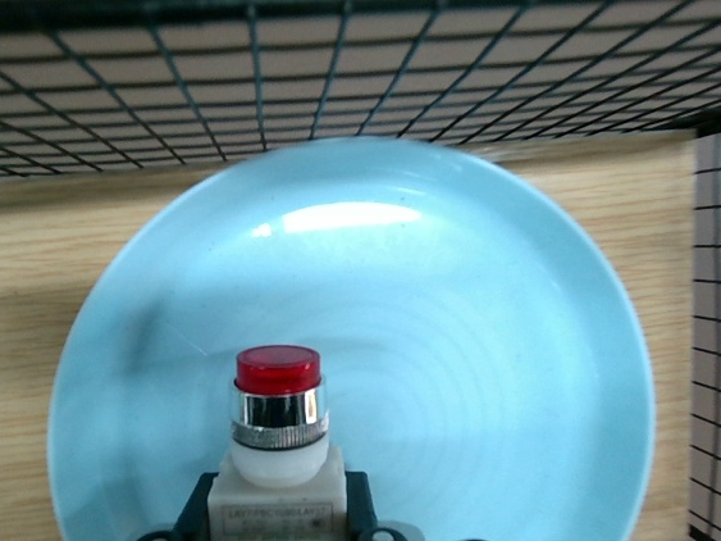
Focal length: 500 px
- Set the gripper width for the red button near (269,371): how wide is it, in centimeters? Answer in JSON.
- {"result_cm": 2.3}
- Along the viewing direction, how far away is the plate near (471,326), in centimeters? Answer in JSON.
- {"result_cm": 19.1}
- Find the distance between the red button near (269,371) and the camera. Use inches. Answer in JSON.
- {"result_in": 5.4}
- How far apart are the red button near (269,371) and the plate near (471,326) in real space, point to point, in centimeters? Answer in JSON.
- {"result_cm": 9.2}
